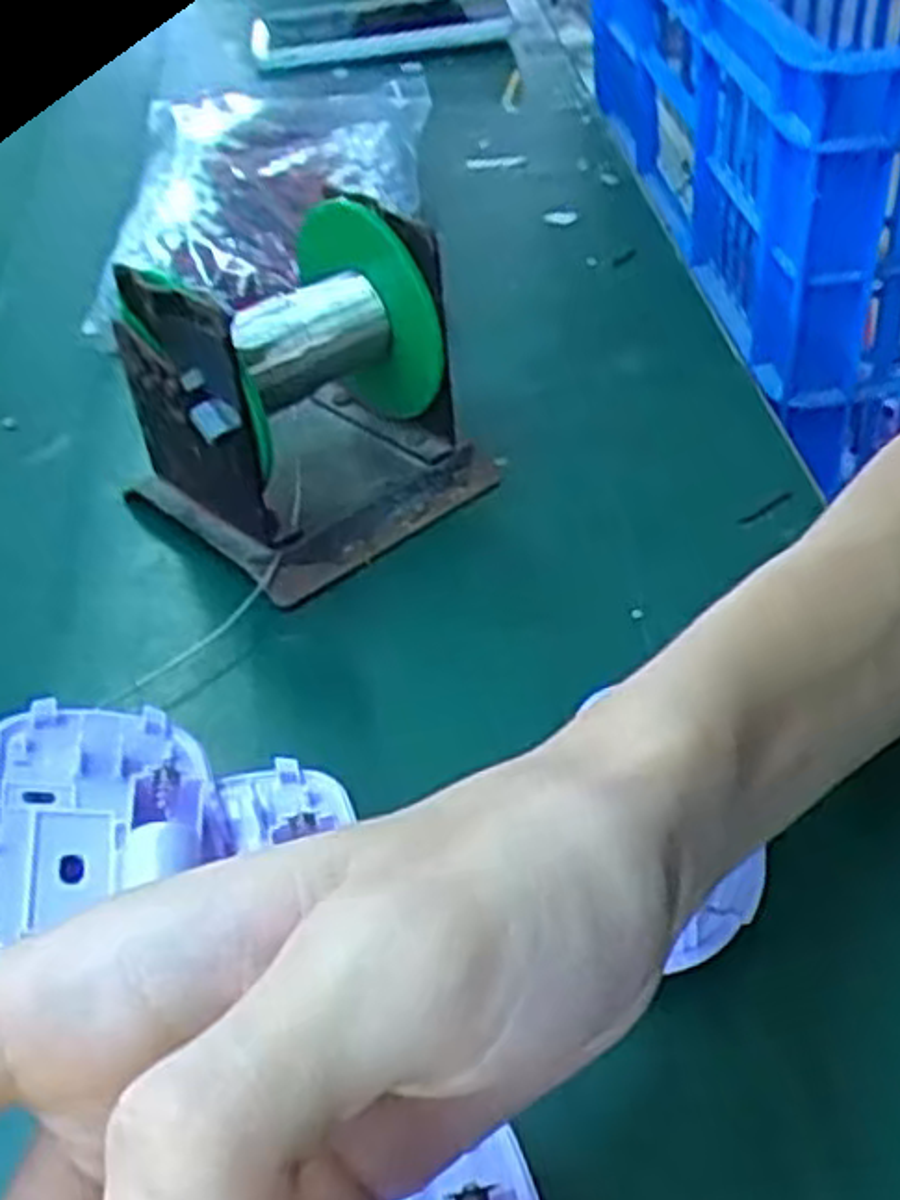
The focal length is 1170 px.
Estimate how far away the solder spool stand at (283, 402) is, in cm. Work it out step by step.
Endpoints: (166, 277), (281, 610)
True span ≈ 10.9 cm
Span in the image = √((281 − 166)² + (610 − 277)²) = 352 px
Depth = focal length × true span ÷ span in the image = 1170 × 10.9 ÷ 352 = 36.2 cm
